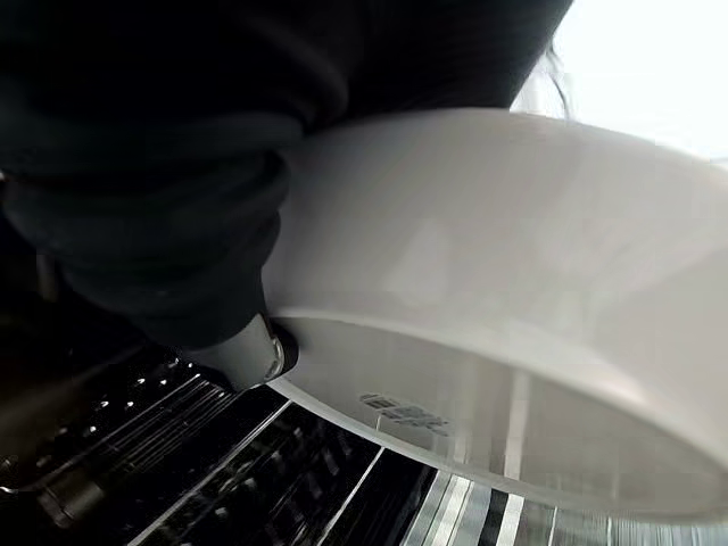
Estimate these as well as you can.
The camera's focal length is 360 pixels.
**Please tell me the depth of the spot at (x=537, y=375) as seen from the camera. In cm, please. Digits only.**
7.1

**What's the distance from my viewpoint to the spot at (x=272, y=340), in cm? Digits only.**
9.5

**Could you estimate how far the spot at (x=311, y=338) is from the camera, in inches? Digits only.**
4.0

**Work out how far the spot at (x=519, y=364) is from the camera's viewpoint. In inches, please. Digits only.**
2.8

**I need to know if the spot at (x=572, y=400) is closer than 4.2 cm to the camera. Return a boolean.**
false

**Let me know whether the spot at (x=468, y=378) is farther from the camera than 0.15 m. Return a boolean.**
false

